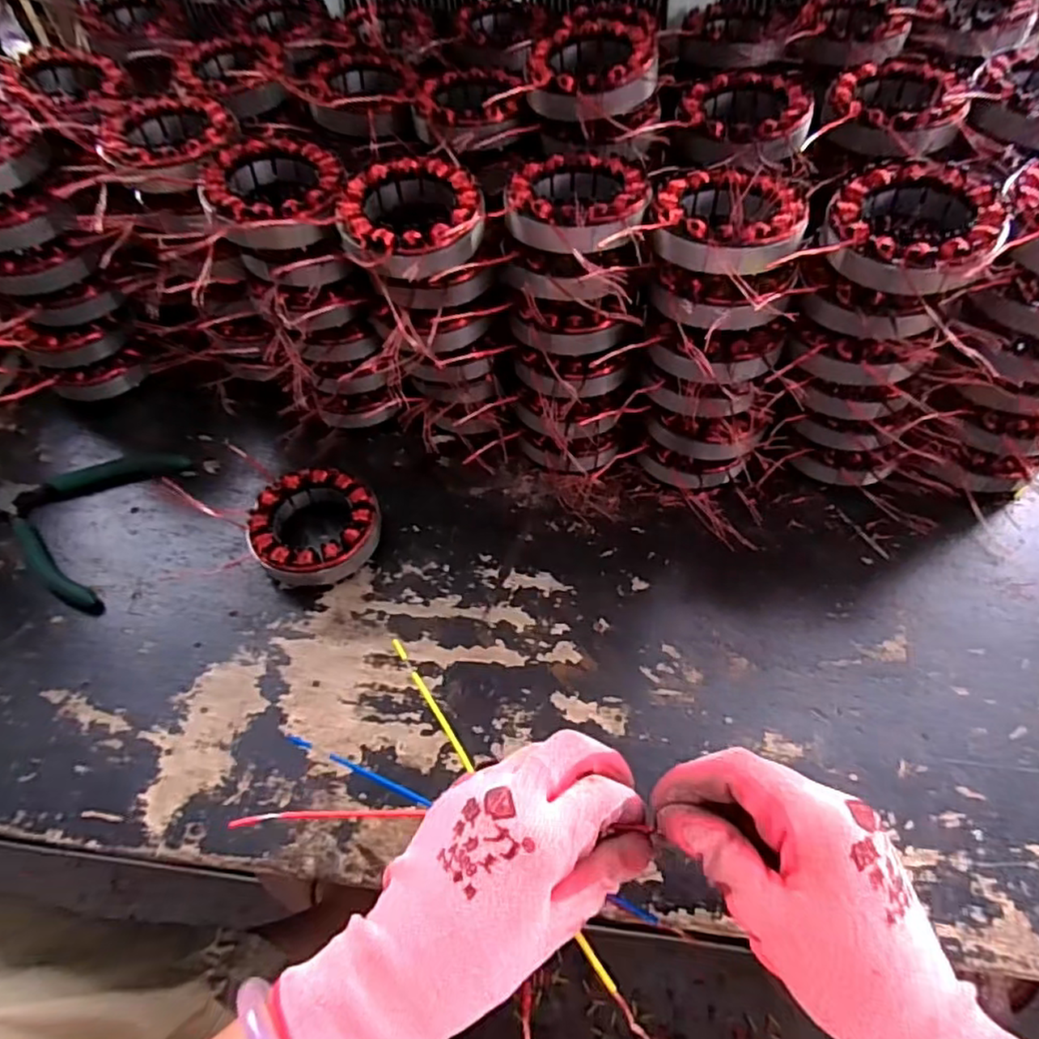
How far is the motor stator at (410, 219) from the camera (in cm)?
39.1
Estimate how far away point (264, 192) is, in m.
0.391
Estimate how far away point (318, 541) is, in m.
0.439
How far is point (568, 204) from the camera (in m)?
0.375
